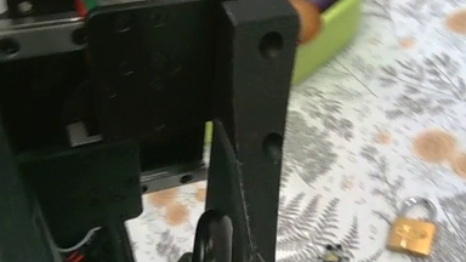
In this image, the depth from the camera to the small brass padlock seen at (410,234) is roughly 0.427 metres.
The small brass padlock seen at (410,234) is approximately 0.035 metres in width.
